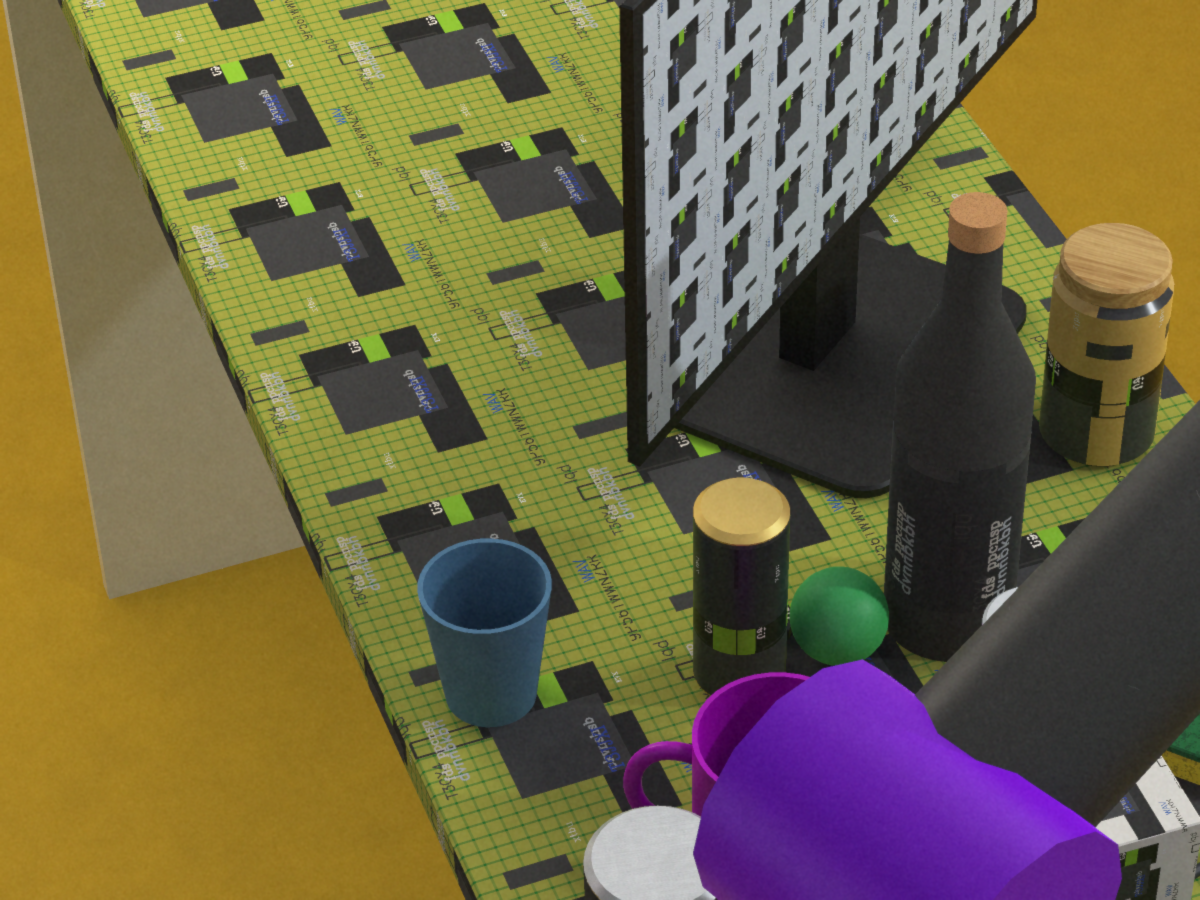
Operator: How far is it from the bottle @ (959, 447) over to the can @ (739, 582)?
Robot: 0.14 meters
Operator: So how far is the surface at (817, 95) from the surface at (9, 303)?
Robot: 1.75 meters
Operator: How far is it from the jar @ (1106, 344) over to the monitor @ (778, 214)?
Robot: 0.21 meters
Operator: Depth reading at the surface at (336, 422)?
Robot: 2.04 meters
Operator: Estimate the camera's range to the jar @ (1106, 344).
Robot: 1.92 meters
